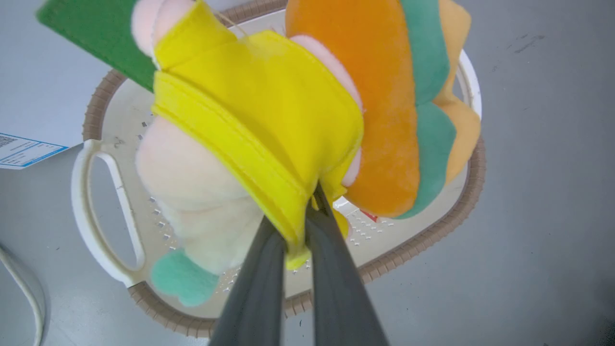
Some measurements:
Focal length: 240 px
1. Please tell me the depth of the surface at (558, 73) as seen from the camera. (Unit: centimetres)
approximately 37.4cm
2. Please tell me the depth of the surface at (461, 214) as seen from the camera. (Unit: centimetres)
approximately 18.3cm
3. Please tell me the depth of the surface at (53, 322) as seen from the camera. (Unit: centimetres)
approximately 30.6cm
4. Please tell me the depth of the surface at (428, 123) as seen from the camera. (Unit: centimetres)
approximately 9.9cm
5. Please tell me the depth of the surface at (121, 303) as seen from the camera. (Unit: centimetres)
approximately 31.2cm
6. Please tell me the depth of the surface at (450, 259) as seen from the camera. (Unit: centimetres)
approximately 31.9cm
